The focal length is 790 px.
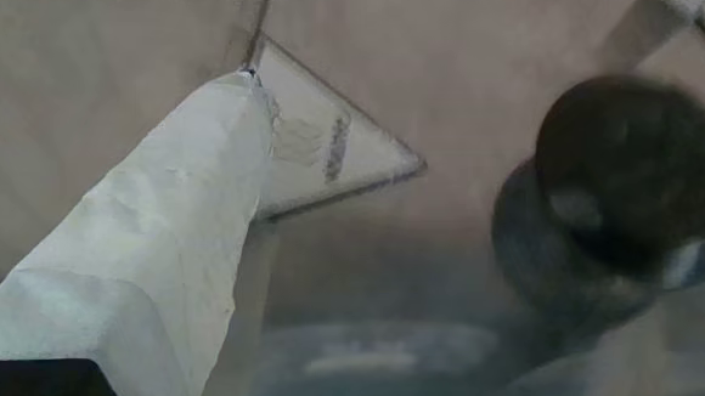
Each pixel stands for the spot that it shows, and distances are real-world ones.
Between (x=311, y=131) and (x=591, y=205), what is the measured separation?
61 millimetres

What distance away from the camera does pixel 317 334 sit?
0.151 meters

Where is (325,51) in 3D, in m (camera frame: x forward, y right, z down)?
(0.173, -0.005, -0.032)

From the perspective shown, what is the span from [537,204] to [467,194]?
0.070 feet

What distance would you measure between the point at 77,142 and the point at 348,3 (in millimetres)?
63

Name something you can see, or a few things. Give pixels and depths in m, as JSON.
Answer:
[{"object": "black knob", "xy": [639, 176], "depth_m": 0.135}]

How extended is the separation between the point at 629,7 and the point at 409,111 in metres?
0.067

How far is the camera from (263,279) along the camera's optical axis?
154mm

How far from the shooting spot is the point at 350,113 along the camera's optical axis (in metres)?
0.169

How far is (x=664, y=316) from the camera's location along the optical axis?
16.0 centimetres

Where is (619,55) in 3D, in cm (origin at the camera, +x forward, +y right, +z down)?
(18.3, 6.5, -3.5)

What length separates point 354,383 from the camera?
0.148m

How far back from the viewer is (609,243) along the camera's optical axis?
13.5 centimetres

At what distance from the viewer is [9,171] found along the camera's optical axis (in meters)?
0.156

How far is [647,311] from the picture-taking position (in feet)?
0.524
